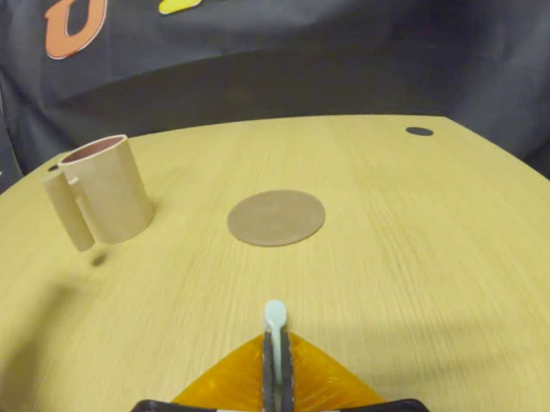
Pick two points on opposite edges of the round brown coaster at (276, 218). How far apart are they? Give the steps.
Real size ≈ 9.0 cm
Opposite edges: (227, 218), (325, 218)
Size in the image = 325 - 227 = 98 px
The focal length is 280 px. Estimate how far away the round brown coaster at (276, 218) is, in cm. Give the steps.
Depth = focal length · real size / size in the image = 280 · 9.0 / 98 = 25.7 cm
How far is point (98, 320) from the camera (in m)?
0.158
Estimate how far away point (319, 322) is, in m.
0.154
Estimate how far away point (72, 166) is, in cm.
18.2
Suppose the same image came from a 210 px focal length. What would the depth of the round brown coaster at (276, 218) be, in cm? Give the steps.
Depth = focal length · real size / size in the image = 210 · 9.0 / 98 = 19.3 cm
